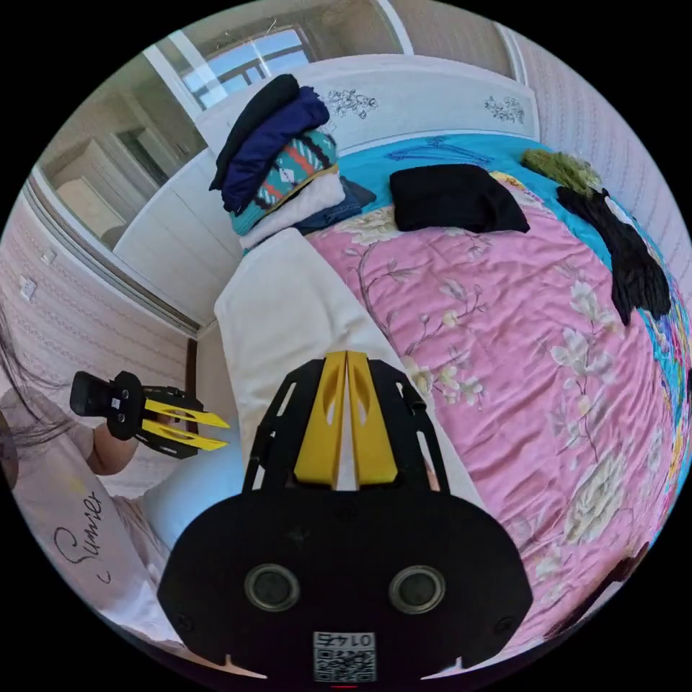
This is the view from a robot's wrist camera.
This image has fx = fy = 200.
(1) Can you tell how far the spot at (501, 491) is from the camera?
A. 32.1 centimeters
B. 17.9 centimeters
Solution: B. 17.9 centimeters
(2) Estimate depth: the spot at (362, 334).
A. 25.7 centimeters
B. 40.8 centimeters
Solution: A. 25.7 centimeters
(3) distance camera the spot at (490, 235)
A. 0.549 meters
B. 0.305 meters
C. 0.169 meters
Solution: B. 0.305 meters
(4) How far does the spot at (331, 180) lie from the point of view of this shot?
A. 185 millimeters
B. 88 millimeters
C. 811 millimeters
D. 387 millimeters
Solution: D. 387 millimeters
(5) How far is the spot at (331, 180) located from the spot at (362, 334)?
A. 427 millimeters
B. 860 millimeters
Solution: A. 427 millimeters
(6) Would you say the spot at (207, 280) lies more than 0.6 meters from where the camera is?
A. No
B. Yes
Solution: B. Yes
